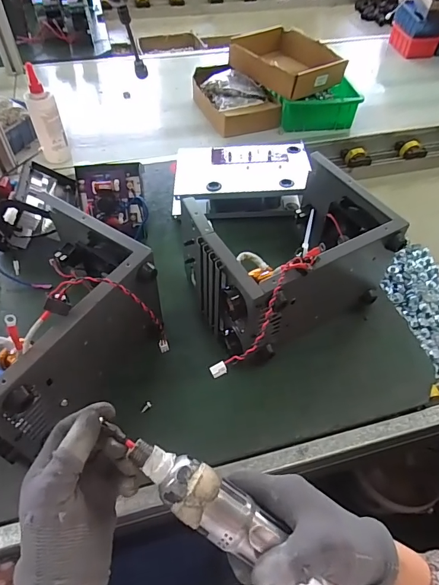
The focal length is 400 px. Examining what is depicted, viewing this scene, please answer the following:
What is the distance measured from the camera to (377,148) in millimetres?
901

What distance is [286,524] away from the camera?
0.299 metres

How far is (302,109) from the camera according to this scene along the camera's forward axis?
85.1 cm

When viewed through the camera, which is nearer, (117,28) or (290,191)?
(290,191)

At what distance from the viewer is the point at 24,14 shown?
3.663ft

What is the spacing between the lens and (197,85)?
932 mm

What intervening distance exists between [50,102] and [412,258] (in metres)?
0.734

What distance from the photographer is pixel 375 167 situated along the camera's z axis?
0.887 m

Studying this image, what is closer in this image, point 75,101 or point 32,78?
point 32,78

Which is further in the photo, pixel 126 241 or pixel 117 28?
pixel 117 28

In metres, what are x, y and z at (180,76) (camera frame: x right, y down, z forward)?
(-0.122, -0.679, 1.246)

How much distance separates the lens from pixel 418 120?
1230 millimetres

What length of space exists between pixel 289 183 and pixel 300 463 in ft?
1.378

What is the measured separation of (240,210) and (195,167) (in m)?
0.112

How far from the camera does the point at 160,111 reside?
4.250ft

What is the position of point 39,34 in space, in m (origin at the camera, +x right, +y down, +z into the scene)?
(-0.511, -0.732, 1.125)

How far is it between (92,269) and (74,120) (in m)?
1.014

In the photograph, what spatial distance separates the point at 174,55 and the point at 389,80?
2.198ft

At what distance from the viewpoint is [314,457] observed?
45.8 cm

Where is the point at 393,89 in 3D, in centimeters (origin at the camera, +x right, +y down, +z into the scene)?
(54.3, -63.4, 123.5)

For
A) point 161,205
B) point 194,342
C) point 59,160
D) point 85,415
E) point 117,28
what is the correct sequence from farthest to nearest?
1. point 117,28
2. point 59,160
3. point 161,205
4. point 194,342
5. point 85,415

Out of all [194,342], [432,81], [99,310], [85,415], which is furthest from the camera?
[432,81]

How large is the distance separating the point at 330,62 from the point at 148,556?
3.197 ft
